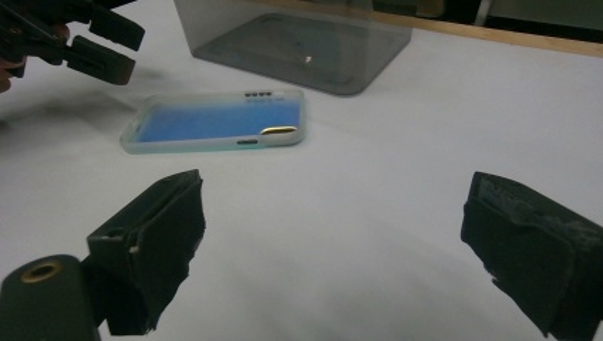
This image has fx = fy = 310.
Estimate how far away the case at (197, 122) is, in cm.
26.8
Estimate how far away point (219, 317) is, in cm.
15.0
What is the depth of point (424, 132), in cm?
24.2
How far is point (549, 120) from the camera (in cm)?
24.3
